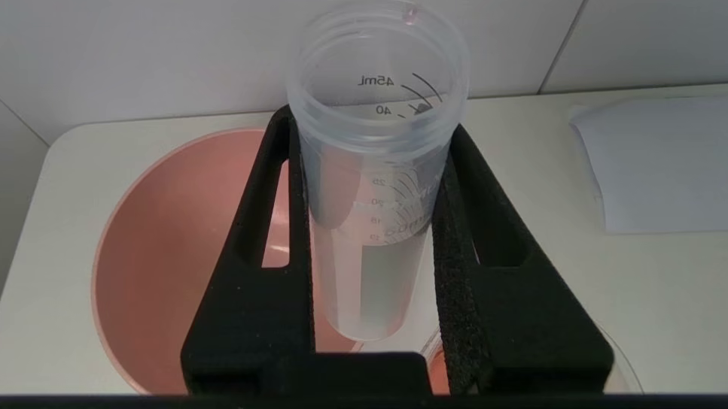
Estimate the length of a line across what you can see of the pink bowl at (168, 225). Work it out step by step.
True span ≈ 12.6 cm
Opposite edges: (124, 378), (195, 139)
Apparent span = √((195 − 124)² + (378 − 139)²) = 249 px
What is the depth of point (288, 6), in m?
0.292
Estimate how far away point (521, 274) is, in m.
0.076
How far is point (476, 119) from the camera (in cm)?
36.6
